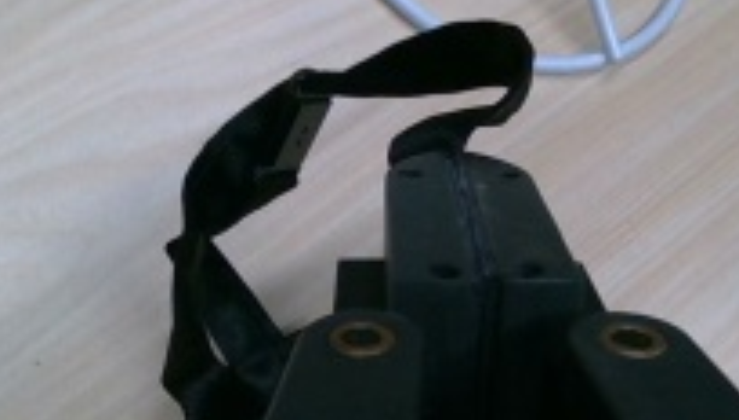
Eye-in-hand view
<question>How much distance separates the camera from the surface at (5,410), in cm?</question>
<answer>19.4 cm</answer>
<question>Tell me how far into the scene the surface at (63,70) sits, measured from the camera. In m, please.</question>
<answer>0.227 m</answer>
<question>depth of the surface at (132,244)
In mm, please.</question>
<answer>214 mm</answer>
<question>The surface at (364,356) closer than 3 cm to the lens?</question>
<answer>no</answer>
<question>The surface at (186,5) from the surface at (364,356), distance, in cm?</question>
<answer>19.2 cm</answer>
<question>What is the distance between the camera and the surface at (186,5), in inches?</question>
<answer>9.6 in</answer>
